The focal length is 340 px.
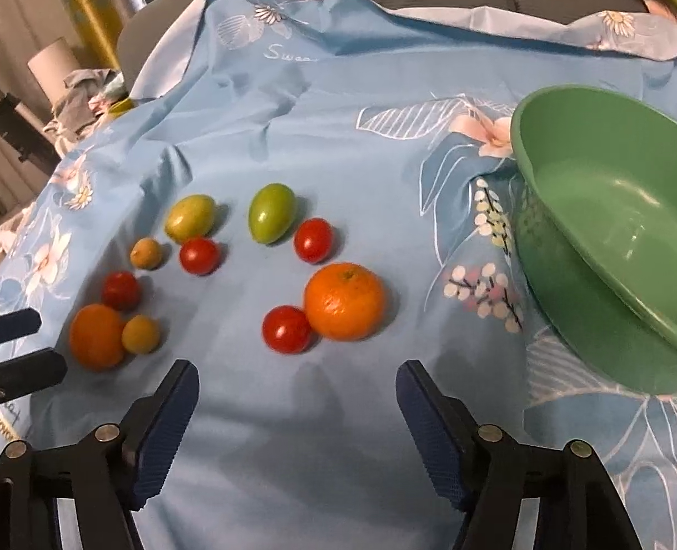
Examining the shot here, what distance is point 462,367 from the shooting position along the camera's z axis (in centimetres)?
14.2

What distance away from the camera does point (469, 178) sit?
19.5cm

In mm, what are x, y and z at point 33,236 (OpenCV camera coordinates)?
(-411, -55, 327)

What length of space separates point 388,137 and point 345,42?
0.30 metres

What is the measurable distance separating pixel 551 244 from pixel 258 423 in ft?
0.51

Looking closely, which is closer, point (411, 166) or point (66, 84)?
point (411, 166)

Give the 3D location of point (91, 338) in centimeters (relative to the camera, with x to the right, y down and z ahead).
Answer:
(-15.6, 4.1, 17.5)

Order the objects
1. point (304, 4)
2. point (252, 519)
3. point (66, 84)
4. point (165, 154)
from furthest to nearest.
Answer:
point (66, 84), point (304, 4), point (165, 154), point (252, 519)

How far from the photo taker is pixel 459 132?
227 mm

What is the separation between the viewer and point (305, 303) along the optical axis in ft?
0.58

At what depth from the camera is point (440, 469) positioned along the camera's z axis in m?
0.08

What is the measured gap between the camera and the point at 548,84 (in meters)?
0.31

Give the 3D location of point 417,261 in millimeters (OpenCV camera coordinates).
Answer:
(49, -8, 206)

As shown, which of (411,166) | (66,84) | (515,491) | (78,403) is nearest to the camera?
(515,491)

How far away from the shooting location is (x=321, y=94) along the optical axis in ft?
1.17

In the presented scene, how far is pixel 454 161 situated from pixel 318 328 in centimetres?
14.0

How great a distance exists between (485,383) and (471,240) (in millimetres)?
78

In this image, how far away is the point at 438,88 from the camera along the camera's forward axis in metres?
0.33

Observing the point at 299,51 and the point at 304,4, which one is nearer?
the point at 304,4

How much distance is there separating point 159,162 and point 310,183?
0.16 meters

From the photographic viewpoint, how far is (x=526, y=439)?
13.0 cm

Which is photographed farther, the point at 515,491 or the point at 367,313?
the point at 367,313

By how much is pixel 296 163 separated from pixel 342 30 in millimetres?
300
